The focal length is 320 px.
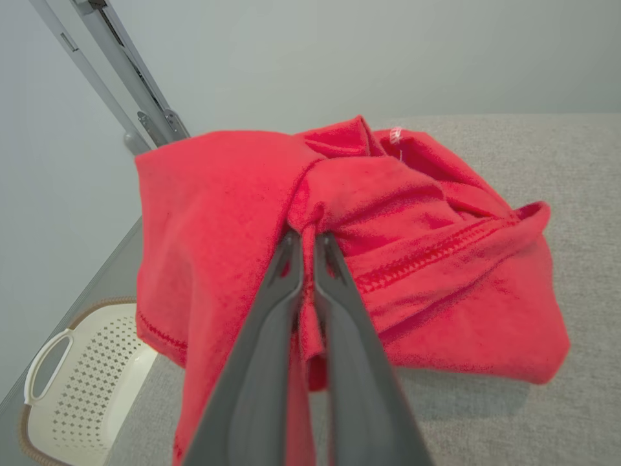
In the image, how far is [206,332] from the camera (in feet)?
0.30

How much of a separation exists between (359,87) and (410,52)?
10.9 centimetres

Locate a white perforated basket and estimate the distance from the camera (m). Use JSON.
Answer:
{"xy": [85, 389], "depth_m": 0.534}

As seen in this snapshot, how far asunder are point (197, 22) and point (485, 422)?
2.382ft

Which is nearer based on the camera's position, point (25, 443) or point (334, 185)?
point (334, 185)

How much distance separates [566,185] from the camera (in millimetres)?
226

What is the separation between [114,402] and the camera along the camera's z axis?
1.890 feet

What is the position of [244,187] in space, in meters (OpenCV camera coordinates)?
(-0.022, -0.016, 0.105)

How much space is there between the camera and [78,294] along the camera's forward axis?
656mm

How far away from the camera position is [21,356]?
0.57 m

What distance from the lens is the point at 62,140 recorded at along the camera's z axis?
0.58m

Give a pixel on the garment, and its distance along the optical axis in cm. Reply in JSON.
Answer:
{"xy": [402, 258], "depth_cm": 10.5}

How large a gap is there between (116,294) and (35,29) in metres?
0.56

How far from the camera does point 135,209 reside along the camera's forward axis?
76.5 cm

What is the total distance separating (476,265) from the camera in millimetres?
117

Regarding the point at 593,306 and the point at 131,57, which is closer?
the point at 593,306

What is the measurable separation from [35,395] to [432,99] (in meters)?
0.85

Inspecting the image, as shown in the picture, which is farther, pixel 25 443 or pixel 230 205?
pixel 25 443

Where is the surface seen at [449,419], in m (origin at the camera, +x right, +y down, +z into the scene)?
(0.067, 0.090, 0.156)
